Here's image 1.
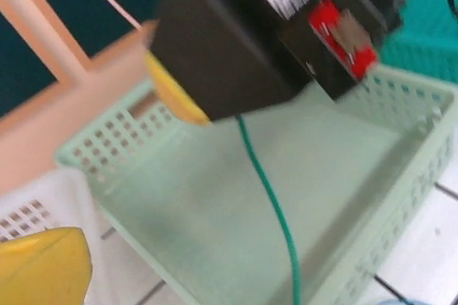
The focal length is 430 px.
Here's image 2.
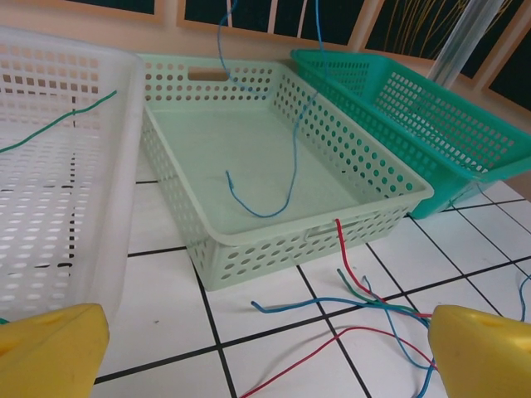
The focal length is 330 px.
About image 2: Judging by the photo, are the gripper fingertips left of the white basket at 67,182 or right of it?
right
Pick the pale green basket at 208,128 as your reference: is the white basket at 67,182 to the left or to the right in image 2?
left
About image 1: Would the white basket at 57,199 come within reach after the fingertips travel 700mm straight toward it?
yes
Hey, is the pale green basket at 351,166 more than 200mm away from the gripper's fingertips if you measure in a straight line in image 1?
yes
